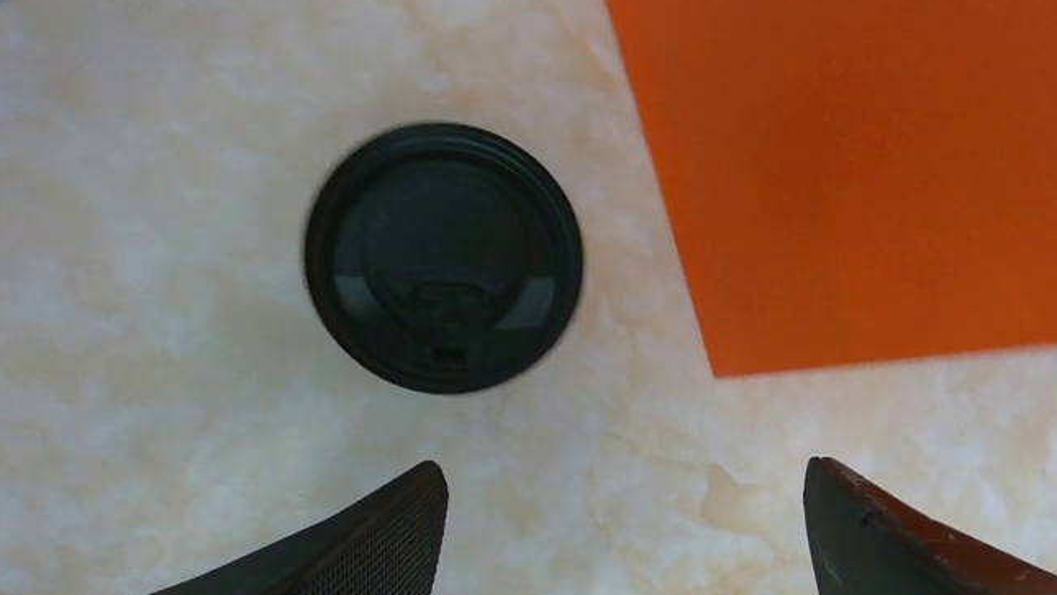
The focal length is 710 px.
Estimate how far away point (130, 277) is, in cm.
25.3
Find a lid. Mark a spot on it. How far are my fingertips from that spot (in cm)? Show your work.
Where the fingertips would meet: pixel (624, 476), depth ≈ 14.9 cm
Lid: pixel (441, 259), depth ≈ 25.0 cm
Ahead = object depth − fingertip depth = 25.0 − 14.9 = 10.1 cm
Right of the fingertips ≈ -6.5 cm
Down from the fingertips ≈ -6.3 cm
Distance = √(ahead² + right² + down²) = √(10.1² + (-6.5)² + (-6.3)²) = 13.6 cm
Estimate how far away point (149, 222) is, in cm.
25.5
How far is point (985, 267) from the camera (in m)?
0.179
